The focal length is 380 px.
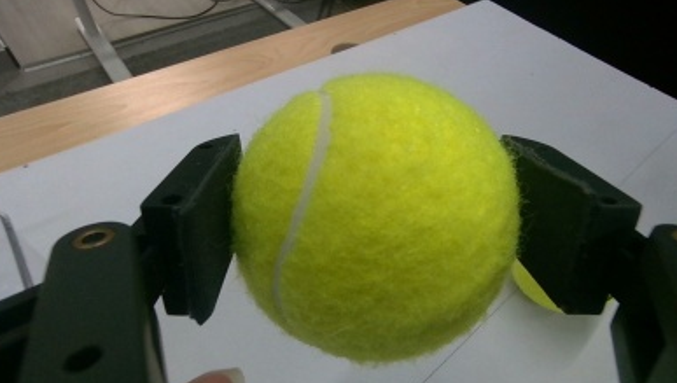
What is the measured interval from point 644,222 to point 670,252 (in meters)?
0.320

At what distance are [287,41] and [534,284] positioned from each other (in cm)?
40.0

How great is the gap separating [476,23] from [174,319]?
508mm

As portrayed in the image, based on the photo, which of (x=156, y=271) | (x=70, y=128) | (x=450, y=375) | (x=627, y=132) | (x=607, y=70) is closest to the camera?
(x=156, y=271)

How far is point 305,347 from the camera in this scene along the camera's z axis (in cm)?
22.5

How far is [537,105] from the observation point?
0.406m

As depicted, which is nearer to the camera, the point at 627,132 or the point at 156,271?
the point at 156,271

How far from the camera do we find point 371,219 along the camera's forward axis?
7.1 cm

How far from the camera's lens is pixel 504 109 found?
39.6cm

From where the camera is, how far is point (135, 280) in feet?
0.210

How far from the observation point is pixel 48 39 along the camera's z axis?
158.2 cm

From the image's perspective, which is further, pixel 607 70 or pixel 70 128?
pixel 607 70

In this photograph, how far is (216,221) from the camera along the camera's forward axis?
0.089 m

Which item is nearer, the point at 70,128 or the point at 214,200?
the point at 214,200

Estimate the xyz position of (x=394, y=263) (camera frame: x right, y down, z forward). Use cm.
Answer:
(1.1, 1.4, 7.2)

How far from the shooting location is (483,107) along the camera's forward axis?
1.291ft

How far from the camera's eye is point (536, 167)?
9.2 centimetres

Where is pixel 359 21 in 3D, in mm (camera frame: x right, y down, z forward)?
(30, -238, 534)

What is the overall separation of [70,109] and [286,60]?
22.8 centimetres

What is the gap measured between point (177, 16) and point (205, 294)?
2.058m

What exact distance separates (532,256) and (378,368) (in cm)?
15.5

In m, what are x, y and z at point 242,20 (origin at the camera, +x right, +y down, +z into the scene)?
(-0.465, -0.829, 1.845)

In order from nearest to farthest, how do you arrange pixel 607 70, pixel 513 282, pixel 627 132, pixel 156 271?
1. pixel 156 271
2. pixel 513 282
3. pixel 627 132
4. pixel 607 70
